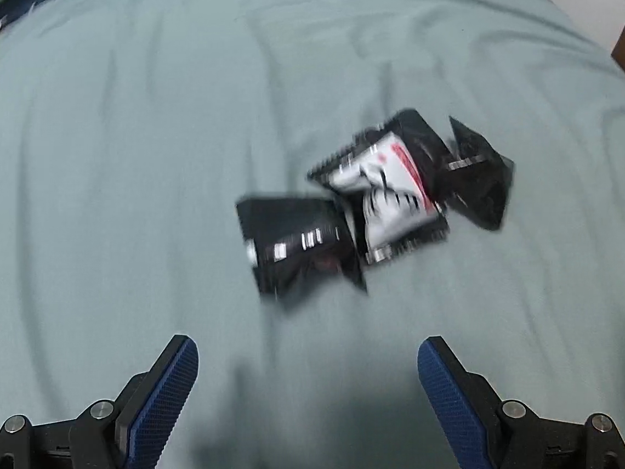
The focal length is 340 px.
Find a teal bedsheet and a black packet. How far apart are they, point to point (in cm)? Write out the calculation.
Teal bedsheet: at (70, 231), depth ≈ 18.6 cm
Black packet: at (295, 236), depth ≈ 15.9 cm
Offset across the image ≈ 15.3 cm
Depth offset = 18.6 - 15.9 = 2.7 cm
Straight-line distance = sqrt(offset across the image^2 + depth offset^2) = sqrt(15.3^2 + 2.7^2) = 15.5 cm
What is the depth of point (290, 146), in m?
0.210
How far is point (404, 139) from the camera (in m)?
0.171
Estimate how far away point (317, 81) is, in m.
0.237
